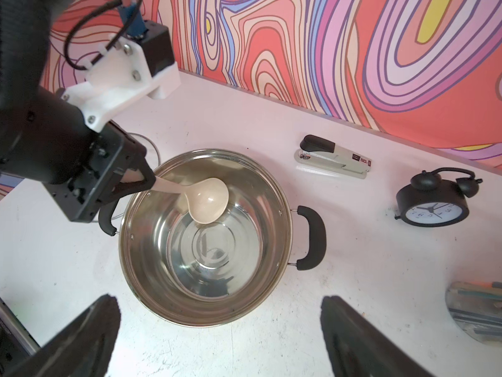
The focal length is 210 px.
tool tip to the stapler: 17.1 in.
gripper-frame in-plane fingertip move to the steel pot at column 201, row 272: 1.7 in left and 8.8 in down.
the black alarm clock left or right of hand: Right.
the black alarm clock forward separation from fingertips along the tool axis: 9.5 in.
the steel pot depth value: 15.7 in.
